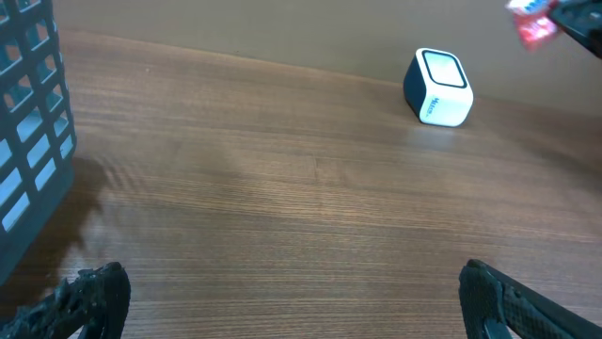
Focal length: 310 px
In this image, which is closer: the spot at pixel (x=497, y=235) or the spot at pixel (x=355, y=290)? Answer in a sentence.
Of the two, the spot at pixel (x=497, y=235) and the spot at pixel (x=355, y=290), the one nearest the camera is the spot at pixel (x=355, y=290).

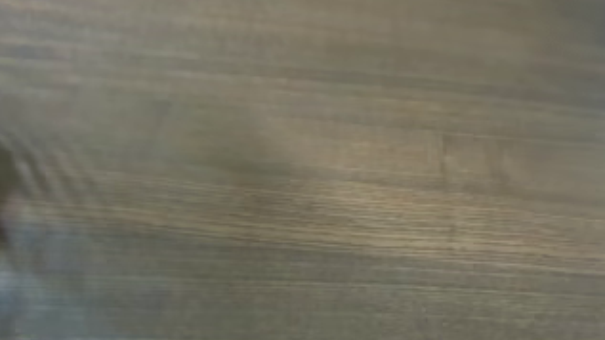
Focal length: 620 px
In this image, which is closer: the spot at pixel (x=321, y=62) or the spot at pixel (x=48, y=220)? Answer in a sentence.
Of the two, the spot at pixel (x=321, y=62) and the spot at pixel (x=48, y=220), the one nearest the camera is the spot at pixel (x=48, y=220).

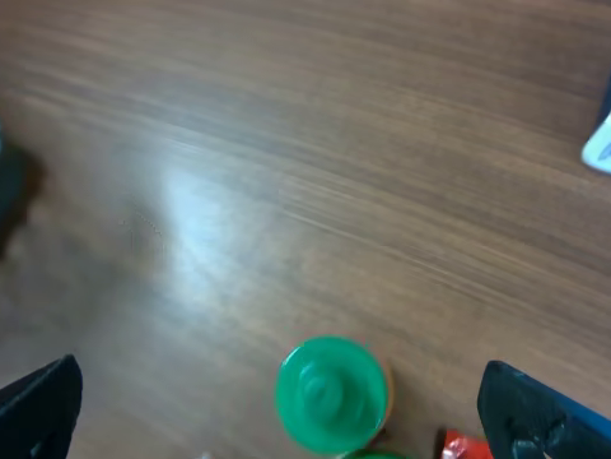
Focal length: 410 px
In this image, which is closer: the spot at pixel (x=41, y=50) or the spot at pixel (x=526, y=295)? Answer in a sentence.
Of the two, the spot at pixel (x=41, y=50) and the spot at pixel (x=526, y=295), the one nearest the camera is the spot at pixel (x=526, y=295).

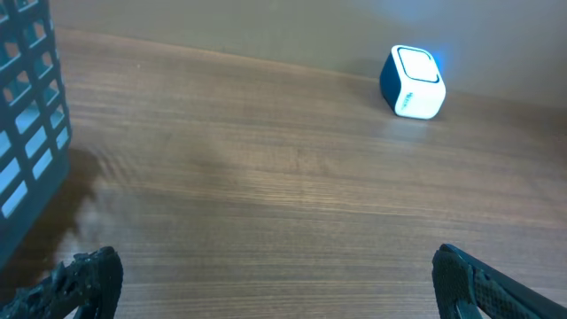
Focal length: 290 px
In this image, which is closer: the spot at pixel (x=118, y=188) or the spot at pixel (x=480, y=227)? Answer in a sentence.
Of the two, the spot at pixel (x=118, y=188) and the spot at pixel (x=480, y=227), the one nearest the camera is the spot at pixel (x=118, y=188).

